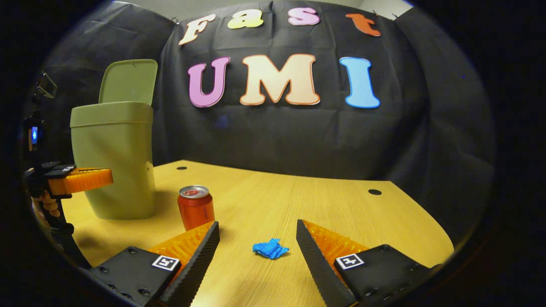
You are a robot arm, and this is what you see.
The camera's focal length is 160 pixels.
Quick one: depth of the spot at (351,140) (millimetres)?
about 629 millimetres
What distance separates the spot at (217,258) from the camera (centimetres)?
about 18.8 centimetres
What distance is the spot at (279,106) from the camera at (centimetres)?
about 68.1 centimetres
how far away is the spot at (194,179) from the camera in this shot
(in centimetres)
about 57.1 centimetres
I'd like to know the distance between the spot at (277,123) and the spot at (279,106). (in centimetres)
about 8.9 centimetres
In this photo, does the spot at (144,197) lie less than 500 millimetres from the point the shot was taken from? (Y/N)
Y
